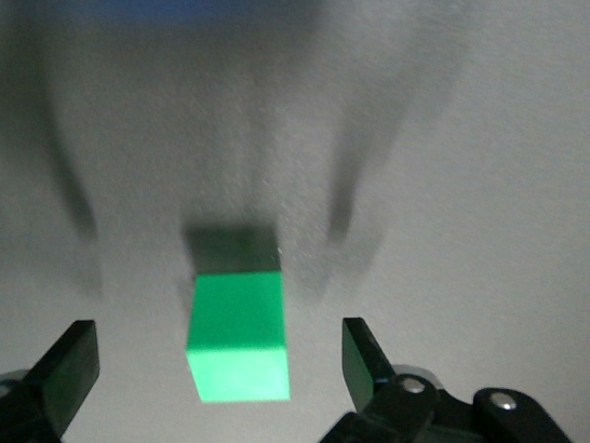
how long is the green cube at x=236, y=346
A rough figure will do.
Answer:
5 centimetres end to end.
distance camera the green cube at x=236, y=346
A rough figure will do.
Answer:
14 centimetres.
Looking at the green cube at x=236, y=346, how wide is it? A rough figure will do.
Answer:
3 centimetres, roughly.
